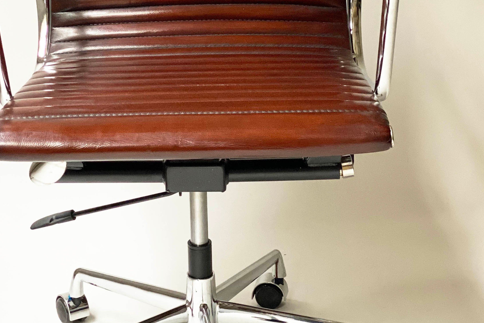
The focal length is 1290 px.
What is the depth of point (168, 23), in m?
1.824
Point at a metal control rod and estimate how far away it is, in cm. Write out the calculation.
Pixel: (93, 211)
Edge pixels: (30, 226), (173, 192)
Size in the image = sqrt((173 - 30)^2 + (226 - 192)^2) = 147 px
Physical size ≈ 19.5 cm
Depth = focal length * physical size / size in the image = 1290 * 19.5 / 147 = 171.1 cm
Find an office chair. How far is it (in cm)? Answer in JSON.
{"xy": [196, 23], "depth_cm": 182.5}
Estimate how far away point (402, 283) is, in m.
2.071
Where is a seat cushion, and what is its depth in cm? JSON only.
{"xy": [189, 102], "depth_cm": 150.0}
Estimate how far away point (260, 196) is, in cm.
229.9
